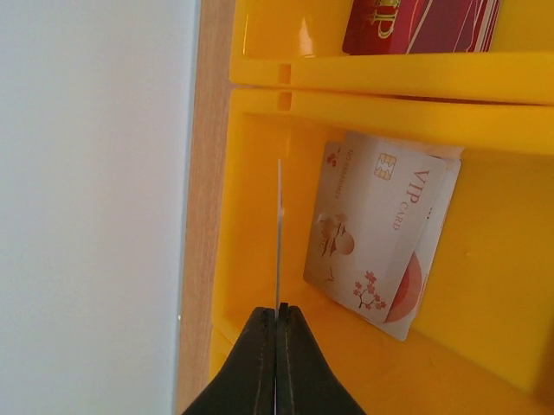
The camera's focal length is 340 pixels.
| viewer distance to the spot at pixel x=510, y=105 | 0.07 m |
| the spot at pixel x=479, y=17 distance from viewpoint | 0.13 m |
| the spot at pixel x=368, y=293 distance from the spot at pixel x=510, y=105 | 0.12 m |
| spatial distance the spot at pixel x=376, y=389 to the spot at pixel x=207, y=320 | 0.23 m |
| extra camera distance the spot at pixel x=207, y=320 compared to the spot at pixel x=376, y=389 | 0.20 m |
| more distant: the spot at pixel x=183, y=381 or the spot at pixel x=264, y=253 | the spot at pixel x=183, y=381 |
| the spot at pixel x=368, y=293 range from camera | 0.17 m |
